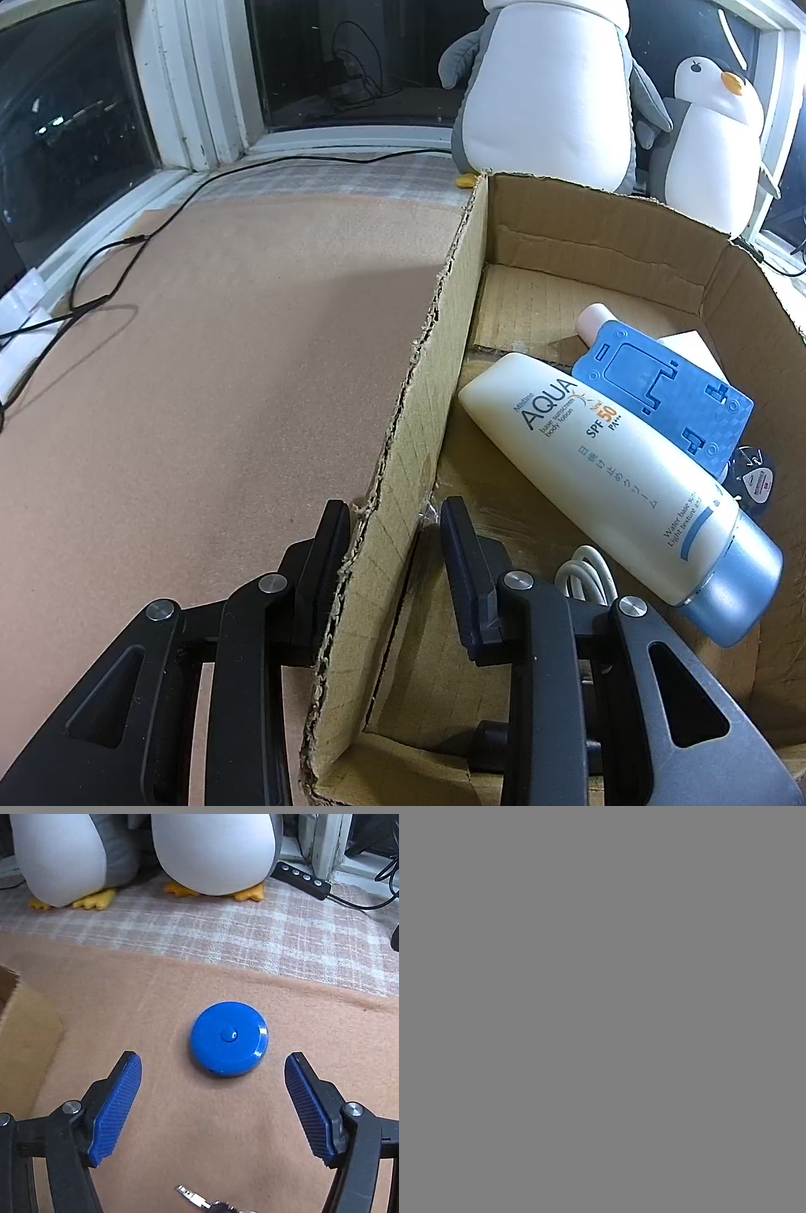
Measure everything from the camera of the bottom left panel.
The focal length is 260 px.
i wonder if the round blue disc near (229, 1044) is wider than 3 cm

yes

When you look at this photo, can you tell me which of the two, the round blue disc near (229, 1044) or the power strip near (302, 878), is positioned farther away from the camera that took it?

the power strip

